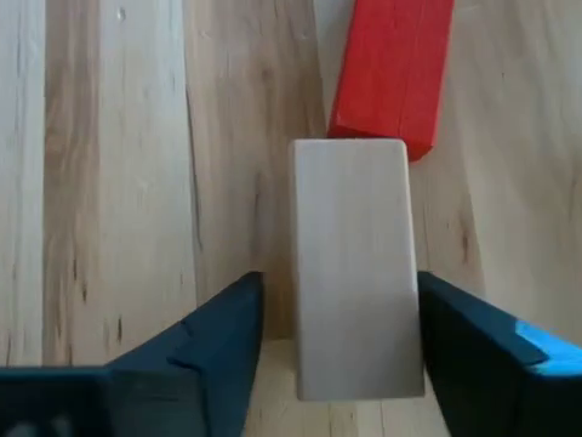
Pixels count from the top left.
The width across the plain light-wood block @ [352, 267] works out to 2.9 centimeters.
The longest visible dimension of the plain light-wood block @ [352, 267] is 6.2 centimeters.
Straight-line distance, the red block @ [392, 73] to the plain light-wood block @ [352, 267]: 6.3 centimeters.
